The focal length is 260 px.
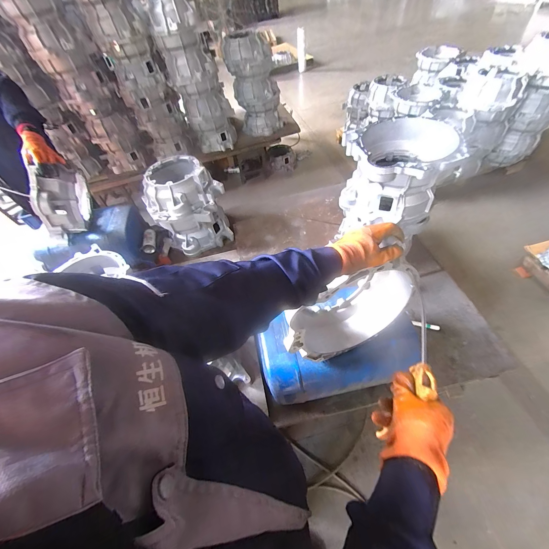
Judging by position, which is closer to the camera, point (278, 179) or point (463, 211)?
point (463, 211)

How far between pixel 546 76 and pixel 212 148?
2278 mm

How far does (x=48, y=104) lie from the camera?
1.731 m

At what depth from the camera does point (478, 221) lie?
189.3 cm

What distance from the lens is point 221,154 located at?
2.227 meters

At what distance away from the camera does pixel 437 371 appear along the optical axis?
933mm

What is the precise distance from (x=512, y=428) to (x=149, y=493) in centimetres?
170.6

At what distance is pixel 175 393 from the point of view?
8.20 inches

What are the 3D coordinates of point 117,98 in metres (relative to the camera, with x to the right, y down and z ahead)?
(-1.091, -1.219, 1.821)

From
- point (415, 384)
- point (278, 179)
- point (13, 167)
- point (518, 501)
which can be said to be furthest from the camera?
point (278, 179)

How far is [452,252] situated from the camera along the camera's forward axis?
177.1 cm

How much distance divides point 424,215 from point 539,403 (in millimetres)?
1075

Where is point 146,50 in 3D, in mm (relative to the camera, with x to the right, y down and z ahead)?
(-812, -1421, 1665)

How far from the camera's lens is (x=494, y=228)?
6.028ft

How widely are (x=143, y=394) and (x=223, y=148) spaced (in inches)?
90.89

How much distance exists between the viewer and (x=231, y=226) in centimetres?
149.4

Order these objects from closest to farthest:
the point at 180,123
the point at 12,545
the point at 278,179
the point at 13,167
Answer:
the point at 12,545 < the point at 13,167 < the point at 180,123 < the point at 278,179

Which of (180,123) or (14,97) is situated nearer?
(14,97)

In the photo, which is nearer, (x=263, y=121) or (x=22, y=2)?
(x=22, y=2)

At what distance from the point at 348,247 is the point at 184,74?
6.613ft

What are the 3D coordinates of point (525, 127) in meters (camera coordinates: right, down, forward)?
(1.802, -1.051, 1.883)

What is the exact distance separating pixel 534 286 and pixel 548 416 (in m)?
0.801

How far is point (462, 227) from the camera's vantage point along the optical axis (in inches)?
72.27
